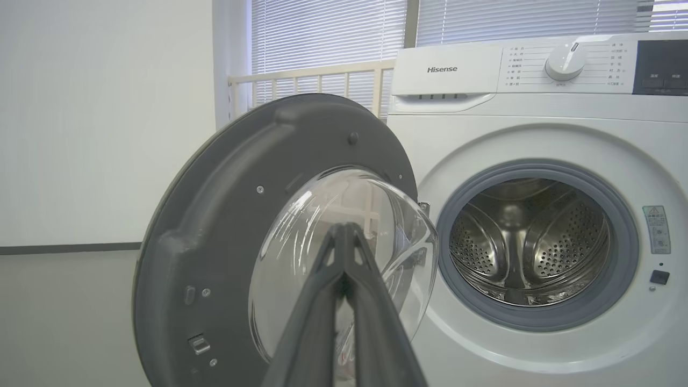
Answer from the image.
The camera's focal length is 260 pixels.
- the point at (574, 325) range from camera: 45.1 centimetres
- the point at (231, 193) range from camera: 21.3 centimetres
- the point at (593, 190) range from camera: 40.9 centimetres
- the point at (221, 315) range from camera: 21.0 centimetres
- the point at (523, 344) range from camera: 49.4 centimetres
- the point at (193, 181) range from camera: 20.8 centimetres
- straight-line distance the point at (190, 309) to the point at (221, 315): 2.9 centimetres
